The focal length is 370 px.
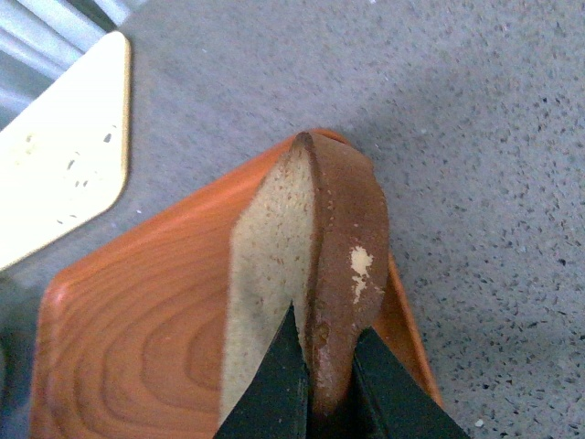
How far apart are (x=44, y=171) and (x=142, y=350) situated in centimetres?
30.2

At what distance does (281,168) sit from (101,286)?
0.821 feet

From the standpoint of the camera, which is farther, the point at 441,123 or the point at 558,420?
the point at 441,123

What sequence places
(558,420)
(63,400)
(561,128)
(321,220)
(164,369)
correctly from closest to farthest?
(321,220) < (558,420) < (561,128) < (164,369) < (63,400)

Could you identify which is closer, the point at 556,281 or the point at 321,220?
the point at 321,220

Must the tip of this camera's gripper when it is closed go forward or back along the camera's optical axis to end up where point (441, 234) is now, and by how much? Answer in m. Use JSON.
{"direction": "forward", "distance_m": 0.074}

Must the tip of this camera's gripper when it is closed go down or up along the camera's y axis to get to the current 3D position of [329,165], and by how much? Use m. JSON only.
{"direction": "up", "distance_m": 0.036}

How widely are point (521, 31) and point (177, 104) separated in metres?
0.264

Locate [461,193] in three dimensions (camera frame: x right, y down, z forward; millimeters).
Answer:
(81, -15, 175)

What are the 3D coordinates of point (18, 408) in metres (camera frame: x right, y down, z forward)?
(-0.237, 0.160, 0.312)

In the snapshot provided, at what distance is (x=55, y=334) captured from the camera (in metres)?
0.318

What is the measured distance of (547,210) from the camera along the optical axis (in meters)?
0.154

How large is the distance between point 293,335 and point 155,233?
23.0cm

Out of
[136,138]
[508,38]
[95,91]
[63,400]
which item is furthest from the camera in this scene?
[95,91]

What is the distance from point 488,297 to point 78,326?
1.014ft

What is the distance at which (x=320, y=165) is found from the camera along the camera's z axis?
0.084m

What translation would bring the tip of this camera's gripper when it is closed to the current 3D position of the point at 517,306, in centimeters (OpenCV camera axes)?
(8.5, 1.2, 4.9)

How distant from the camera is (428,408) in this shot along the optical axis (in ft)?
0.204

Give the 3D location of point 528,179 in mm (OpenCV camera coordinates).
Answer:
(106, -20, 162)

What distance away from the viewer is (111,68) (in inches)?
16.40

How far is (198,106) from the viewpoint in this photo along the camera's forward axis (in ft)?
1.019

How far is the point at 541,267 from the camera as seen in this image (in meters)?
0.149

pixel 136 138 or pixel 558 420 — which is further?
pixel 136 138

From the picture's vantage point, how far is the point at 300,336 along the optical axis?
75 millimetres

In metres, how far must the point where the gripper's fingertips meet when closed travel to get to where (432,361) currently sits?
0.089

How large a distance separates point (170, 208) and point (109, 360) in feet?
0.408

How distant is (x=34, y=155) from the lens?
463 millimetres
